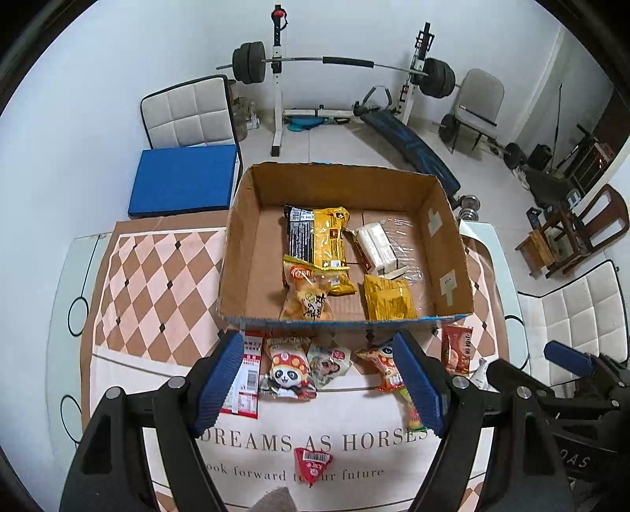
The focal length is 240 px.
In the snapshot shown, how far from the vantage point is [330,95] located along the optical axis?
160.9cm

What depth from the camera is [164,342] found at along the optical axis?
34.1 centimetres

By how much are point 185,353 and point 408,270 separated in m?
0.410

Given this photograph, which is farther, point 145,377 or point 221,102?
point 221,102

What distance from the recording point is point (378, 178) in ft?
1.279

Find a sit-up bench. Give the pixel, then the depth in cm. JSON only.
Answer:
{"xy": [410, 144], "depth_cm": 145.1}

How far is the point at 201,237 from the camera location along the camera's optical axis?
431 millimetres

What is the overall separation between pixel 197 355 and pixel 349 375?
0.243 m

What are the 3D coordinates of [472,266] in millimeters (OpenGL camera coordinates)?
(323, -2, -431)

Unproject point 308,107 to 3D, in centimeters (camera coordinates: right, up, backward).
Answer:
(-7.5, 132.3, -170.9)

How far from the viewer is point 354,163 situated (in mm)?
1591

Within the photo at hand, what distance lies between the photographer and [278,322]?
0.917ft

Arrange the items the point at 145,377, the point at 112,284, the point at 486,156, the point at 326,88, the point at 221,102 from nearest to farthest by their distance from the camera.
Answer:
the point at 145,377, the point at 112,284, the point at 221,102, the point at 326,88, the point at 486,156

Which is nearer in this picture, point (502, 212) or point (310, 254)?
point (310, 254)

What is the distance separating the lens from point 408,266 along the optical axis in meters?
0.398

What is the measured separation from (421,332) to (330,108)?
1967 mm

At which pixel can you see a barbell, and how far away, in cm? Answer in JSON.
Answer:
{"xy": [343, 63], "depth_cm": 114.8}

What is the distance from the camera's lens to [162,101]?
2.121ft

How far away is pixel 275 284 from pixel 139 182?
796mm
